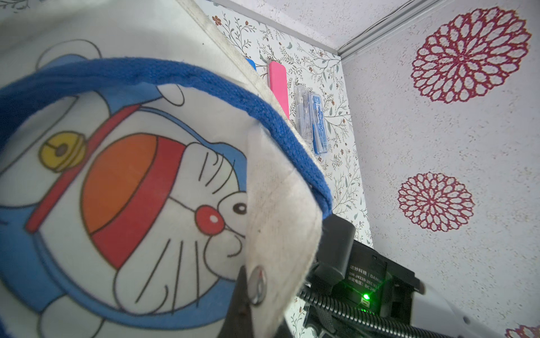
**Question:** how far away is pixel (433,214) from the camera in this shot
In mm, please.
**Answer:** Approximately 575 millimetres.

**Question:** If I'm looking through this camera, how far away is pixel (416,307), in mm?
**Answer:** The depth is 151 millimetres.

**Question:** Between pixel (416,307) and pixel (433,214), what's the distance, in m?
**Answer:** It comes to 0.593 metres.

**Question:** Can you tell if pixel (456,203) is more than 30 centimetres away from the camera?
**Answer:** yes

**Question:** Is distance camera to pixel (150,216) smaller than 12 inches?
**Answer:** yes

